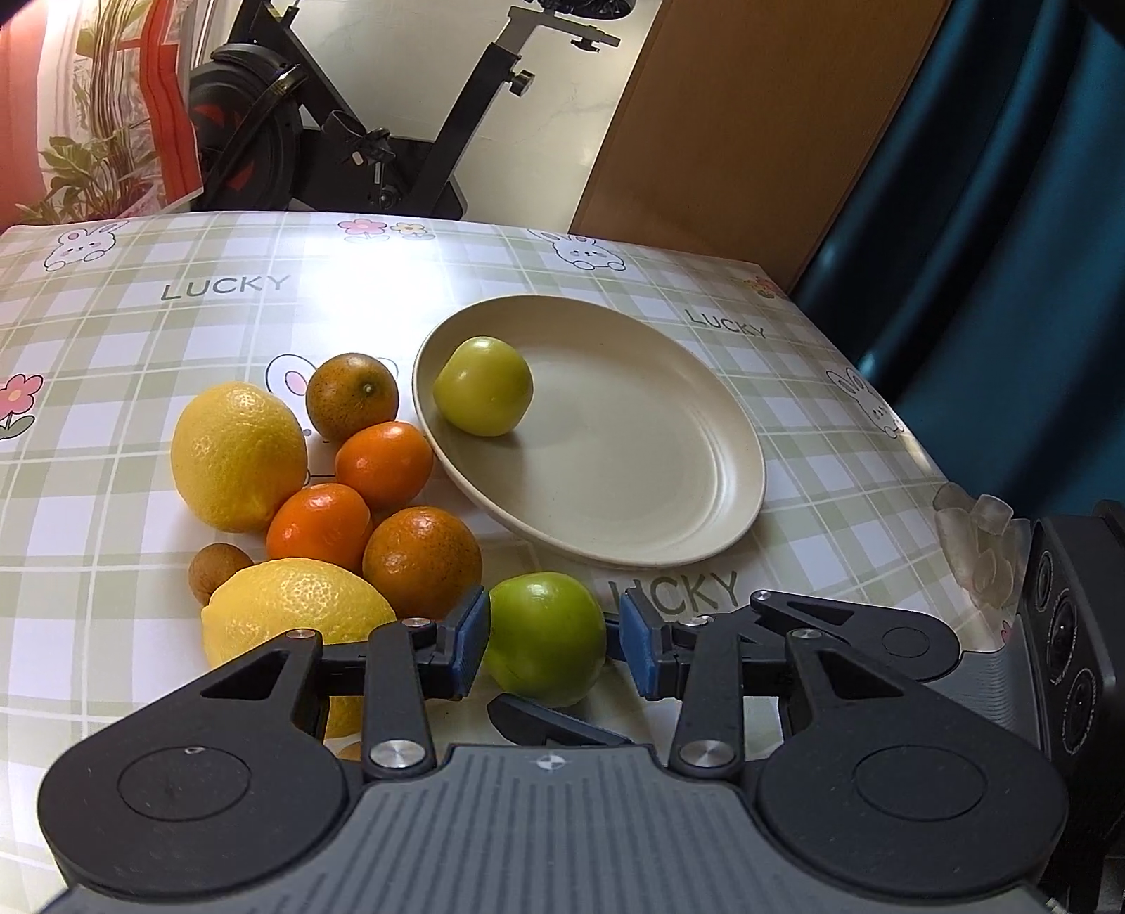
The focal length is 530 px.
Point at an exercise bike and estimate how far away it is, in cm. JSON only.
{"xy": [366, 141], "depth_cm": 68.1}
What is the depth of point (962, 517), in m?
0.32
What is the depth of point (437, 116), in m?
1.03
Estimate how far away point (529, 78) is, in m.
0.73
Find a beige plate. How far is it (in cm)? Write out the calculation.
Position in the image: (633, 507)
Opposite edges: (427, 336), (748, 529)
Apparent size = sqrt((748 - 427)^2 + (529 - 336)^2) = 375 px
Actual size ≈ 18.6 cm
Depth = focal length * actual size / apparent size = 530 * 18.6 / 375 = 26.3 cm
